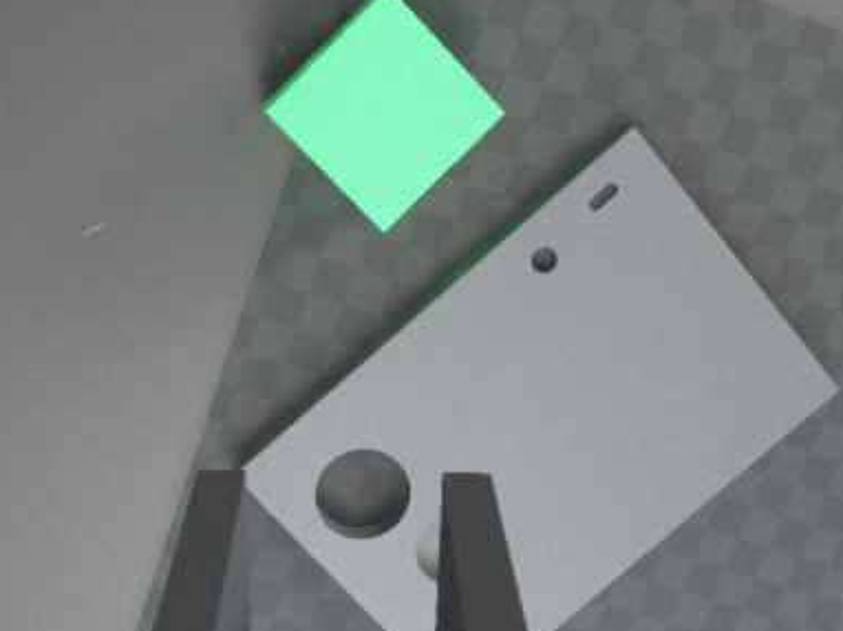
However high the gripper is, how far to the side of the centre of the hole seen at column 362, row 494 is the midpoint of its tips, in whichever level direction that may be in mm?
Approx. 83 millimeters.

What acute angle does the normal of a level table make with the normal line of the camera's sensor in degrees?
Approx. 16°.

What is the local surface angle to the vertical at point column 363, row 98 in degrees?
Approx. 90°.

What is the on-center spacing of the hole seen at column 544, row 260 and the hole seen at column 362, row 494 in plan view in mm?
Approx. 95 millimeters.

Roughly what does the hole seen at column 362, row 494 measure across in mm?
Approx. 31 millimeters.

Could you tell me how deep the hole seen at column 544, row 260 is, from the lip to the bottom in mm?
Approx. 6 millimeters.

